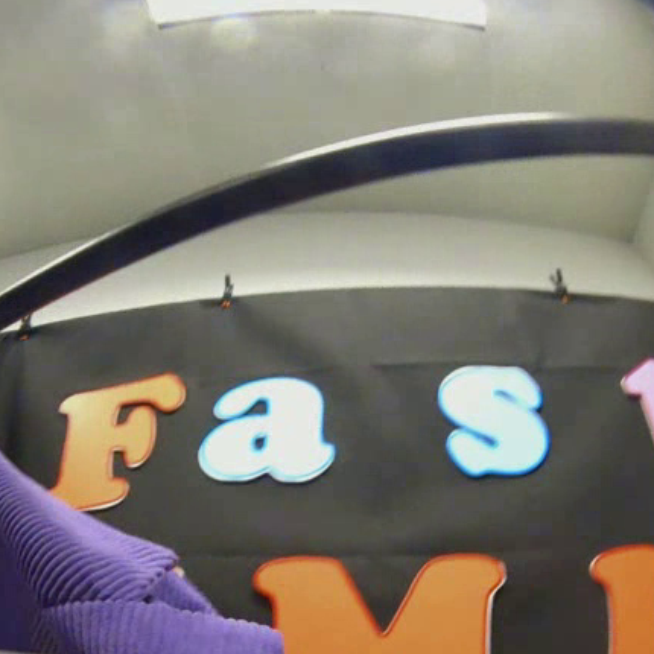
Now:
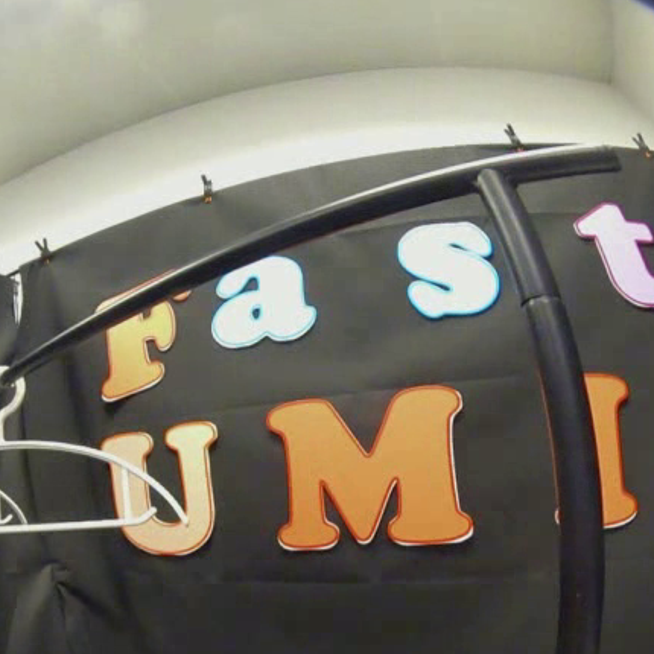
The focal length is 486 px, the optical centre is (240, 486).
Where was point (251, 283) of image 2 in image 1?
[259, 406]
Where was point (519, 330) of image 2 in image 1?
[566, 495]
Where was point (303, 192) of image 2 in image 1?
[336, 313]
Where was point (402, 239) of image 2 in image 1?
[444, 380]
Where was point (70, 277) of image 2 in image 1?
[45, 360]
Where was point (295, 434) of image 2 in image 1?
[290, 598]
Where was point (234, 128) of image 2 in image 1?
[258, 254]
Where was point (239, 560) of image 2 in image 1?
out of view
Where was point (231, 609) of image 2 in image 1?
out of view
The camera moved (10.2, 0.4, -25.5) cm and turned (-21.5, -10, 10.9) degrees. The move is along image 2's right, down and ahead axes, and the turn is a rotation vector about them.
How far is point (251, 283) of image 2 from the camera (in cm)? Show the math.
Match in image 1: (259, 406)
Lens distortion: too large to triangulate
Depth ~ 108.8 cm
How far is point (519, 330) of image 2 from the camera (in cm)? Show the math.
Match in image 1: (566, 495)
Lens distortion: too large to triangulate
Depth ~ 79.2 cm
